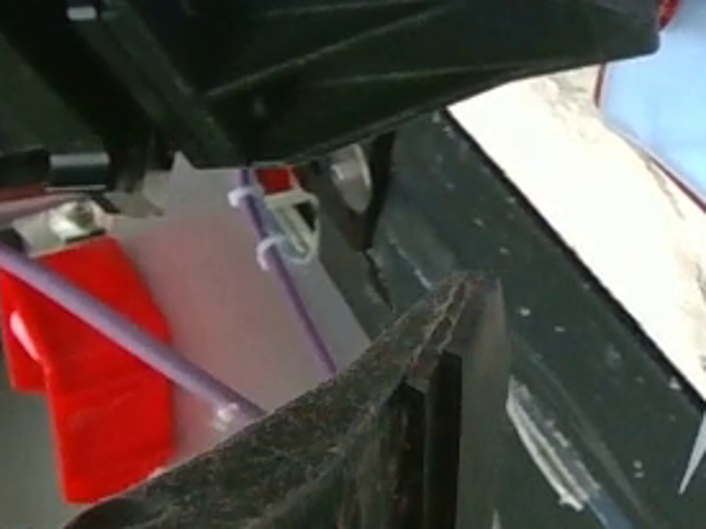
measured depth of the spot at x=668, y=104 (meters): 0.222
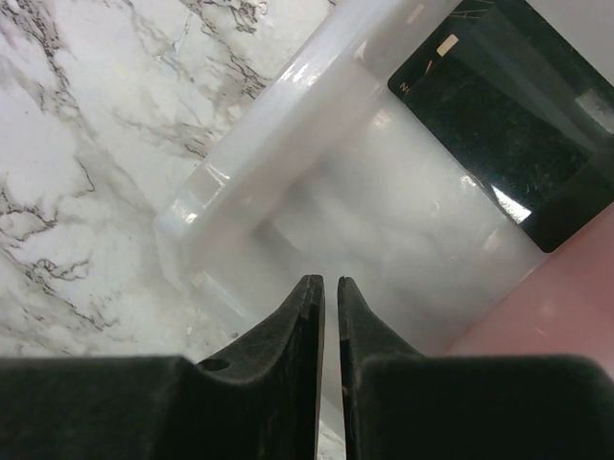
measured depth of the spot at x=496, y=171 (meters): 0.163
